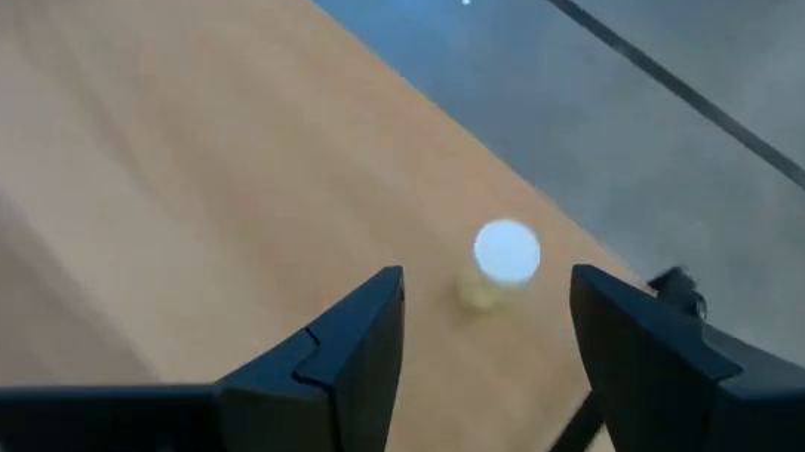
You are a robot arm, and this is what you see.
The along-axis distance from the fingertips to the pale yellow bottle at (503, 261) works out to three inches.
